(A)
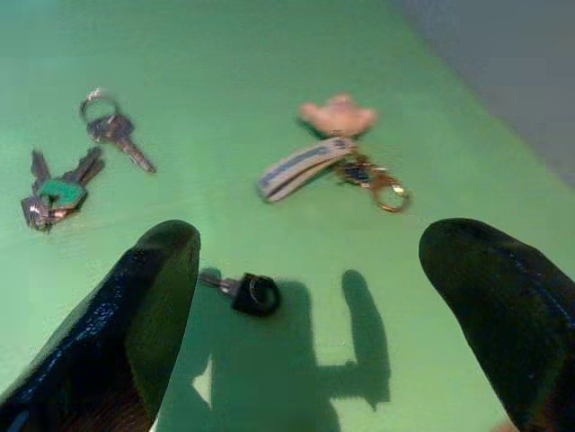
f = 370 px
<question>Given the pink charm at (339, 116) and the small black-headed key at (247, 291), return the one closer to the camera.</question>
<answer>the small black-headed key</answer>
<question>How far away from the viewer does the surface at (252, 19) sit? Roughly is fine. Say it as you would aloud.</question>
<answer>thirty-one centimetres</answer>
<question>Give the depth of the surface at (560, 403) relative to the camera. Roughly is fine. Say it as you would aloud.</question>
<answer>six centimetres</answer>
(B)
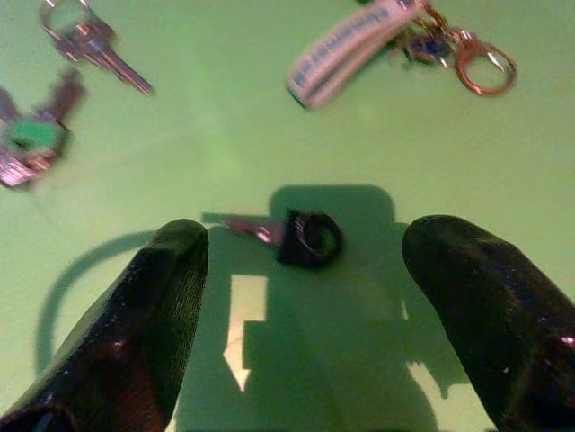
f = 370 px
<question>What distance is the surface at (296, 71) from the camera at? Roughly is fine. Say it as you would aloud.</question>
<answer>fifteen centimetres</answer>
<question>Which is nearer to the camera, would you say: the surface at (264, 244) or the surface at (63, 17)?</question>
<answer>the surface at (264, 244)</answer>
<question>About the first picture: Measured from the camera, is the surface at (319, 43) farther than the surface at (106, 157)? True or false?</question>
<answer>true</answer>
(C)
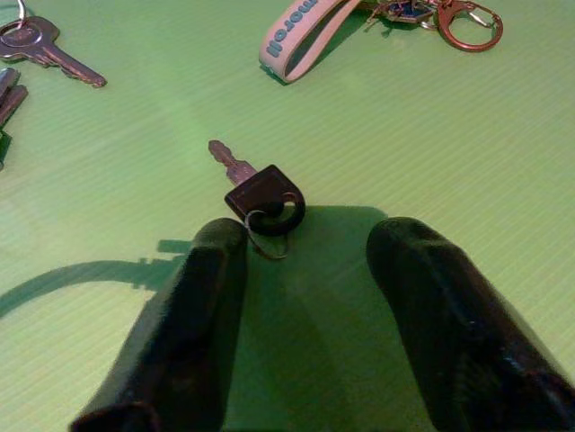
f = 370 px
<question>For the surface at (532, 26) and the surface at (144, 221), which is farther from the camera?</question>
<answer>the surface at (532, 26)</answer>
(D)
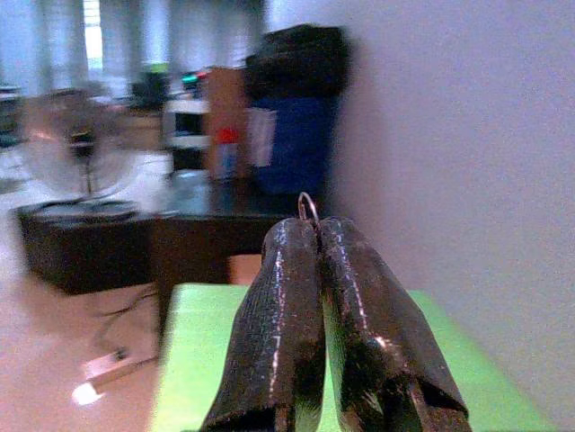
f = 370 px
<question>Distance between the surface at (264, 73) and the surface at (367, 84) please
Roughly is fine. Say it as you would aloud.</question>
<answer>twenty-nine centimetres</answer>
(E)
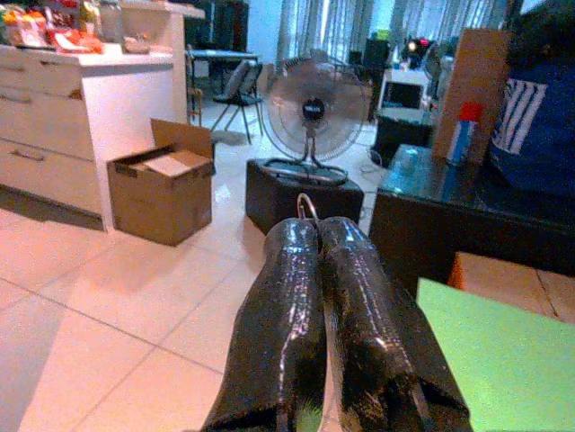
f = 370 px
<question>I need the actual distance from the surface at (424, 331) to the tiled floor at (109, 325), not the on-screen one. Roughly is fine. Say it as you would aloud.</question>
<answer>one hundred twenty-three centimetres</answer>
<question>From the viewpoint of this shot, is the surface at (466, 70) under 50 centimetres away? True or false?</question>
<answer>false</answer>
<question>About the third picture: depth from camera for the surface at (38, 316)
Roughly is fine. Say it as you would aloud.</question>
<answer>ten centimetres</answer>
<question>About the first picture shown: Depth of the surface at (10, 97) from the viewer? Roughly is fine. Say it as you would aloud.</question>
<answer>twenty-two centimetres</answer>
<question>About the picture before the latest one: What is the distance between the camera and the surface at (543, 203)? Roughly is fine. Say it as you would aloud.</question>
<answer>forty-four centimetres</answer>
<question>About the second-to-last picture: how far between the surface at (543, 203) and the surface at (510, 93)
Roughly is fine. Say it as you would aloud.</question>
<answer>sixteen centimetres</answer>
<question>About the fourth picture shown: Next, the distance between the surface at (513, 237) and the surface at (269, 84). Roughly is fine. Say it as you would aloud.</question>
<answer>seventy-six centimetres</answer>
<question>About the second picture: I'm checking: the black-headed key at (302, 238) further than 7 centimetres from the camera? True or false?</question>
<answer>true</answer>
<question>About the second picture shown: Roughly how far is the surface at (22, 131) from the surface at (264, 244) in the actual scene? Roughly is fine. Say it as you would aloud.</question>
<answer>eleven centimetres</answer>
